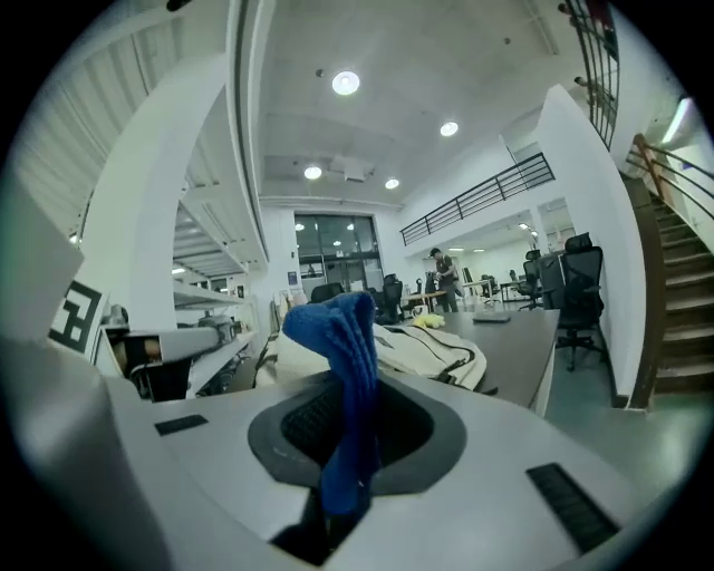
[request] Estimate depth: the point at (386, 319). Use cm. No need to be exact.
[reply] approximately 258 cm
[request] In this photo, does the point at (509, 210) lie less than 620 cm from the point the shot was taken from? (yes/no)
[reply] yes
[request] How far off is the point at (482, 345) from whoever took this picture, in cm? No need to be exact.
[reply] approximately 45 cm
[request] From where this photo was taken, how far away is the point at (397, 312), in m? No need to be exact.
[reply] approximately 2.60 m
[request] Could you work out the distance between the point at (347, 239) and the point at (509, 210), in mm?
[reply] approximately 5618 mm
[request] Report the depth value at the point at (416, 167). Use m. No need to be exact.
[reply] approximately 5.63 m
